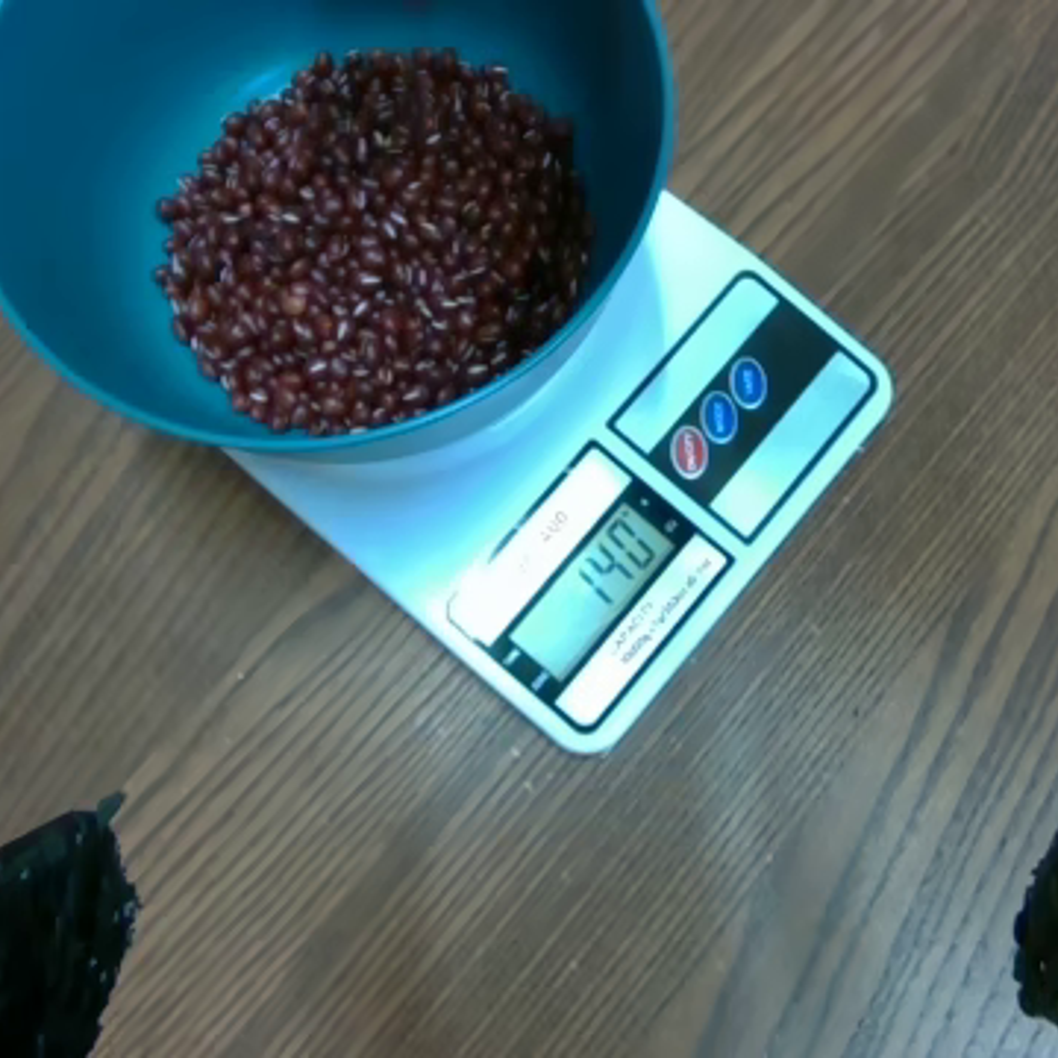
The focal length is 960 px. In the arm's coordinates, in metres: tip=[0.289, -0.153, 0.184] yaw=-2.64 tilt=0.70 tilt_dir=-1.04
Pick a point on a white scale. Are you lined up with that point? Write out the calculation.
White scale: pixel (568, 539)
Spot straight below the gripper: (607, 805)
Gap right in the image ≈ -0.011 m
Gap up in the image ≈ 0.076 m
Image right, in the arm's axes = (cos(yaw), sin(yaw)) = (cos(-2.64), sin(-2.64)) = (-0.877, -0.481)
Image up, in the arm's axes = (-sin(yaw), cos(yaw)) = (0.481, -0.877)
Move = gap right × image right + gap up × image up = -0.011 × (-0.877, -0.481) + 0.076 × (0.481, -0.877) = (0.046, -0.061) m
New position = tip + move = (0.289, -0.153) + (0.046, -0.061) = (0.335, -0.214) m
Length of the move = √(0.046² + (-0.061)²) = 0.076 m
Lined up (within 0.02 m)? 0.076 ≥ 0.02, so no
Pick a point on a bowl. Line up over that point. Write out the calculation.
Bowl: pixel (104, 83)
Spot straight below the gripper: (607, 805)
Gap right in the image ≈ -0.137 m
Gap up in the image ≈ 0.188 m
Image right, in the arm's axes = (cos(yaw), sin(yaw)) = (cos(-2.64), sin(-2.64)) = (-0.877, -0.481)
Image up, in the arm's axes = (-sin(yaw), cos(yaw)) = (0.481, -0.877)
Move = gap right × image right + gap up × image up = -0.137 × (-0.877, -0.481) + 0.188 × (0.481, -0.877) = (0.211, -0.099) m
New position = tip + move = (0.289, -0.153) + (0.211, -0.099) = (0.500, -0.252) m
Length of the move = √(0.211² + (-0.099)²) = 0.233 m
Lined up to begin with (within 0.02 m)? 0.233 ≥ 0.02, so no
